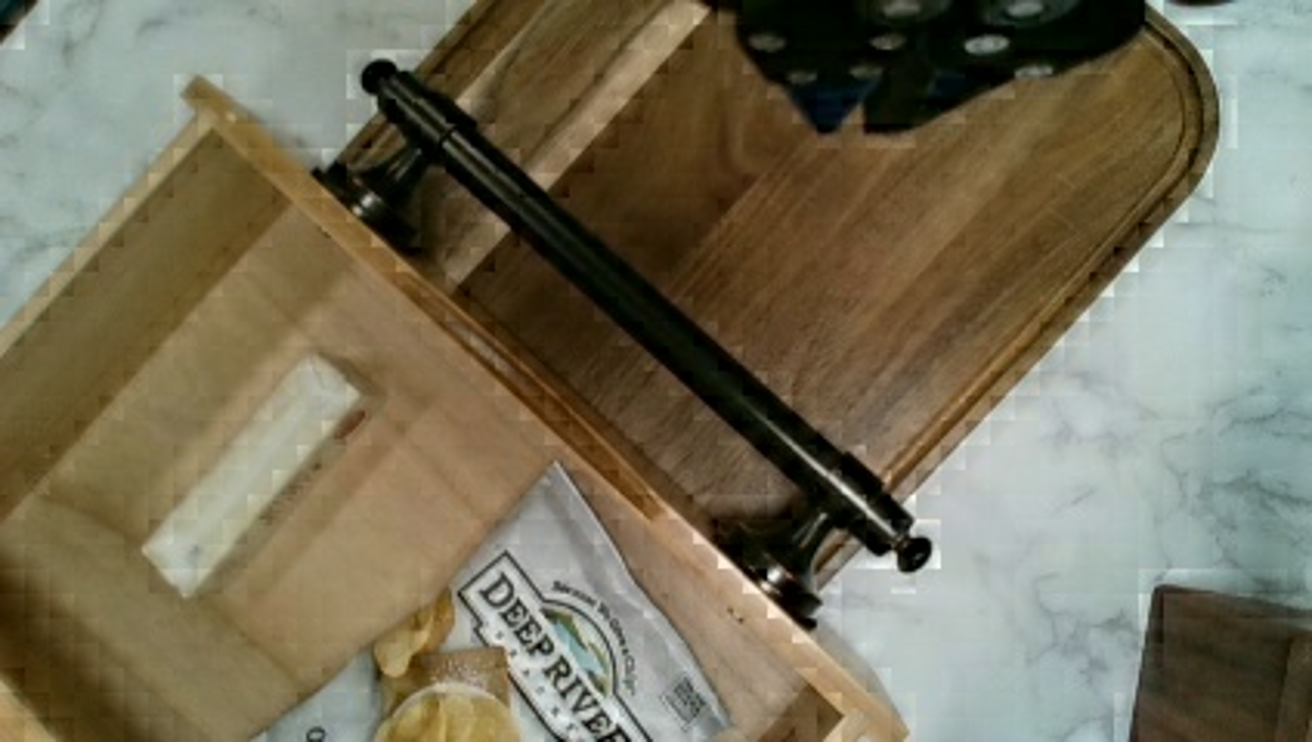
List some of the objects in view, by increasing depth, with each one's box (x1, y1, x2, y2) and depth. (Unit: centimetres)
chip bag: [446, 467, 727, 742], 39.4 cm
white rectangular block: [142, 356, 362, 597], 41.5 cm
wooden cutting board: [418, 0, 1219, 516], 43.1 cm
wooden drawer box: [0, 80, 904, 742], 45.0 cm

